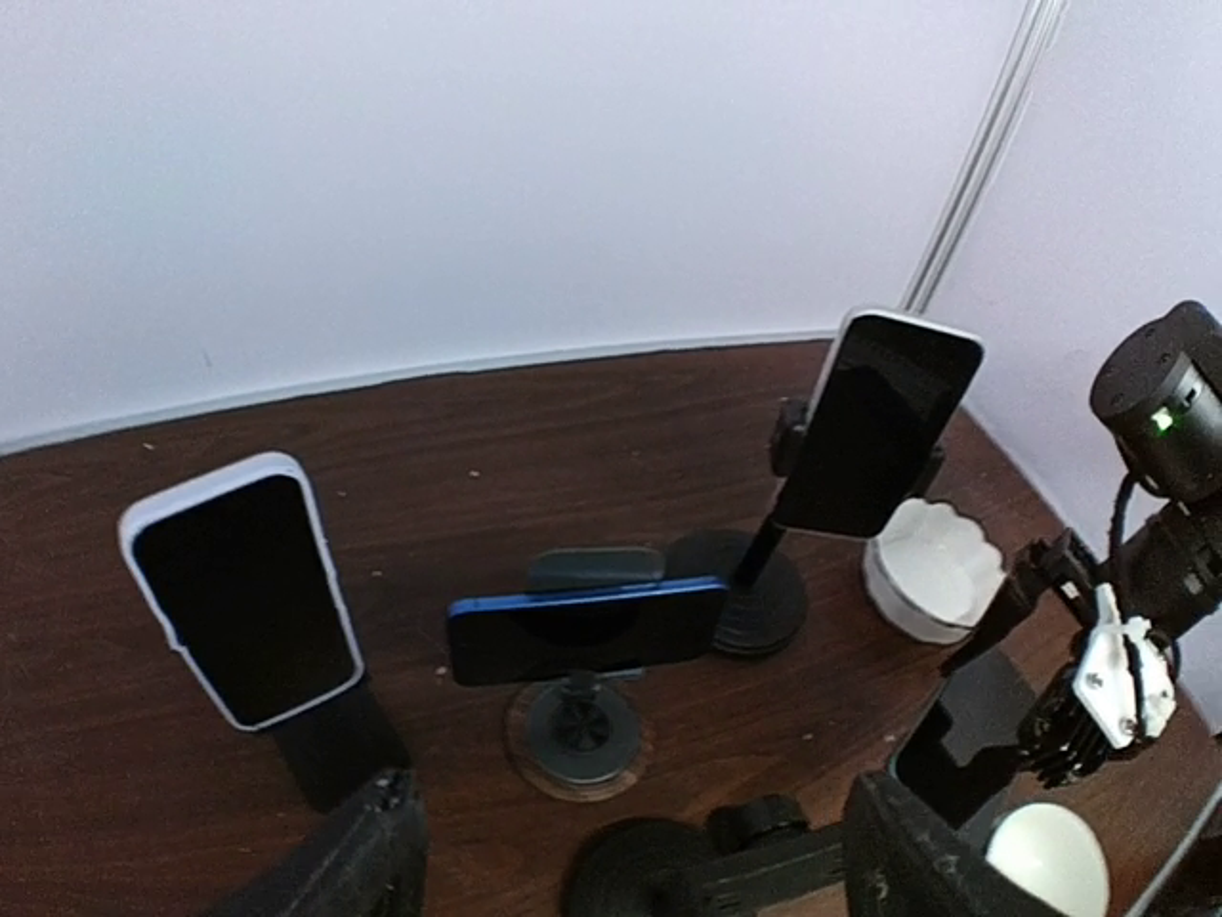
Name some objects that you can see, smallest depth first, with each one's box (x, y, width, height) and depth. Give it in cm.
1. white smartphone: [118, 453, 247, 279], 21.6 cm
2. blue smartphone: [447, 577, 280, 109], 30.9 cm
3. white bowl: [987, 802, 122, 115], 32.7 cm
4. black phone stand: [267, 678, 145, 136], 33.8 cm
5. black phone stand: [508, 548, 156, 251], 37.5 cm
6. black phone stand: [666, 399, 279, 258], 46.2 cm
7. white bowl: [863, 499, 141, 145], 52.8 cm

